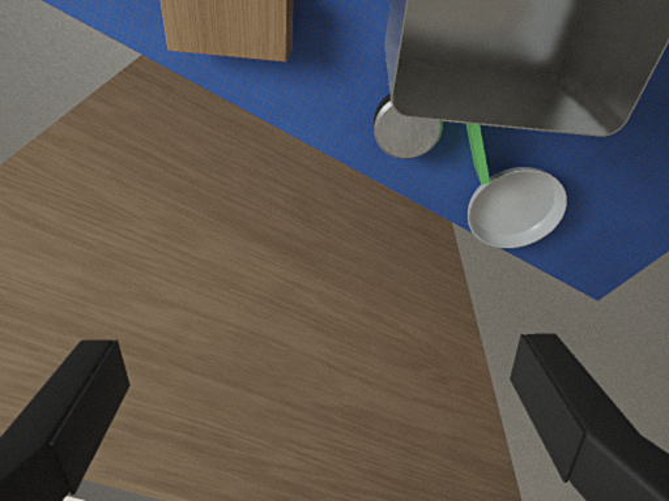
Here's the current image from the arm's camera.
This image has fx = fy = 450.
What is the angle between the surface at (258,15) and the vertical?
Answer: 90°
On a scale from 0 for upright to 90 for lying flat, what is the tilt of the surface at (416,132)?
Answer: 90°
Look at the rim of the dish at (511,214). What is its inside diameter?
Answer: 13 cm
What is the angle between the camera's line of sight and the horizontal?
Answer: 50°
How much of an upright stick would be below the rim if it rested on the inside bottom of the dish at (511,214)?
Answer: 2 cm
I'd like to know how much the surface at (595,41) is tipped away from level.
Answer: 90°
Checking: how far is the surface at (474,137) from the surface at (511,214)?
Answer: 18 cm
